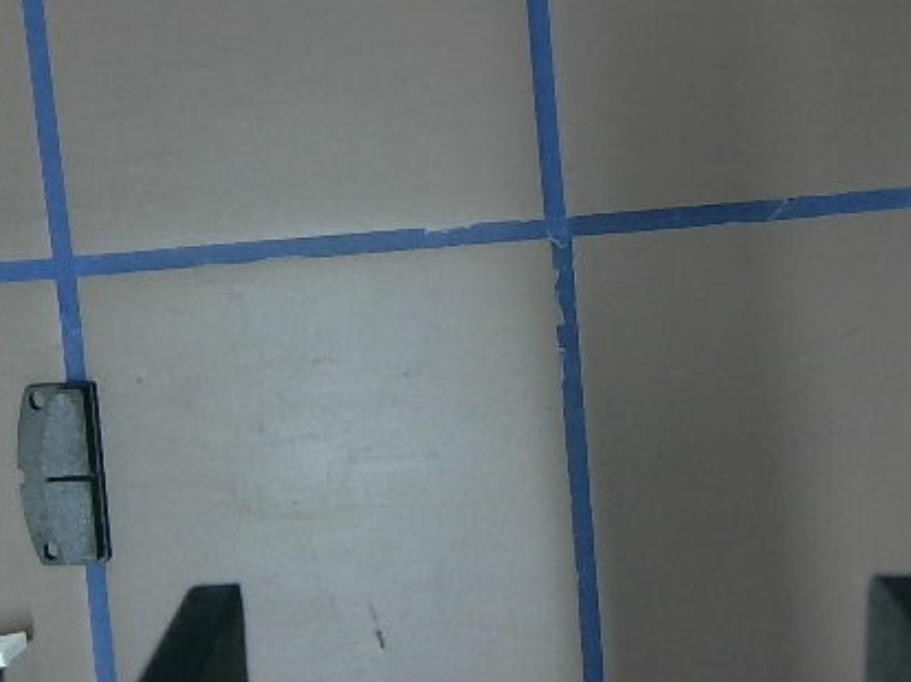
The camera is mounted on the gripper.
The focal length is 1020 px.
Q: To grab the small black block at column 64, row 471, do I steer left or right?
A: Left
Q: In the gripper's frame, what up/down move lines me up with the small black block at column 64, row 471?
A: Down by 9.4 cm
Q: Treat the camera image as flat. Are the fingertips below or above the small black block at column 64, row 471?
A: Below
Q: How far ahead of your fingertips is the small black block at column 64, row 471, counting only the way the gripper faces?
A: 32.2 cm
